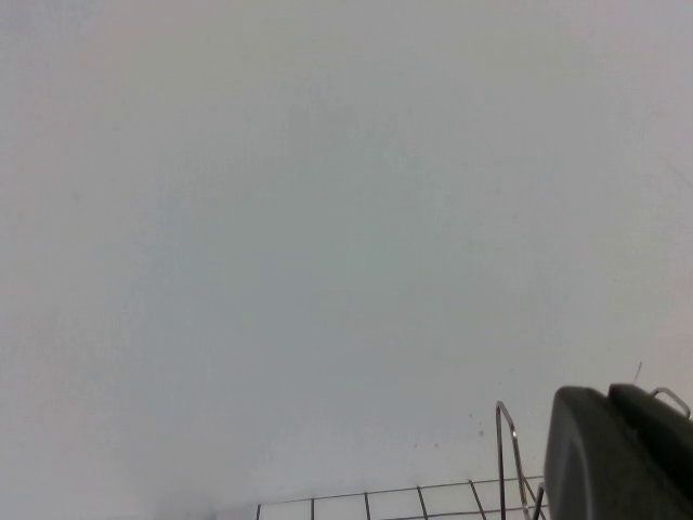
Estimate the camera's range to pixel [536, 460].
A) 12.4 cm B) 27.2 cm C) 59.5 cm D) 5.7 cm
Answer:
C) 59.5 cm
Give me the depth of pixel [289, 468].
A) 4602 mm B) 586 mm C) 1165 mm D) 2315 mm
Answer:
B) 586 mm
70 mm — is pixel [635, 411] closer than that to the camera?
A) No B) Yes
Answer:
A) No
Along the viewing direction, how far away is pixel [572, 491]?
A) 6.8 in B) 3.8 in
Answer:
B) 3.8 in
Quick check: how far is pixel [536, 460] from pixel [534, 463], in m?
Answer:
0.003 m.
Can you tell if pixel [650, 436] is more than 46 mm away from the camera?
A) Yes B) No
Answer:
A) Yes
